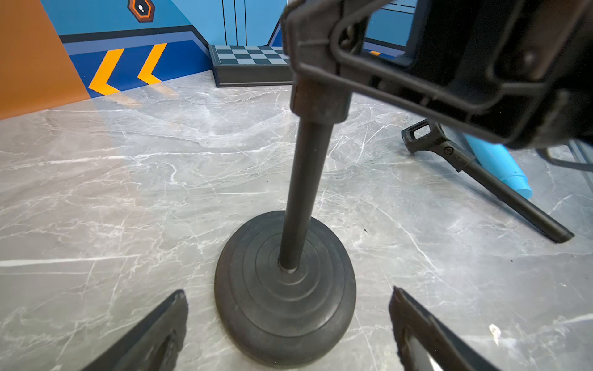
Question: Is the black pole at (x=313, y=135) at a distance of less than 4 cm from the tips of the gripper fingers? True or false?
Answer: false

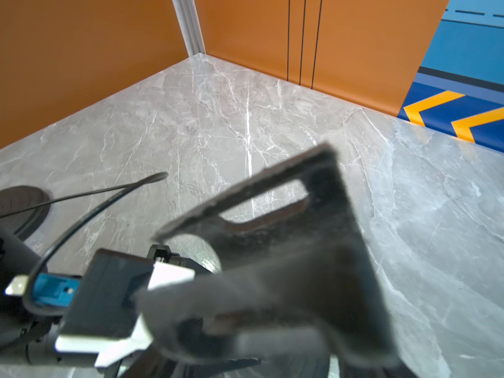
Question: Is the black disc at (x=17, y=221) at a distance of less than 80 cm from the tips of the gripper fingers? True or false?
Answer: true

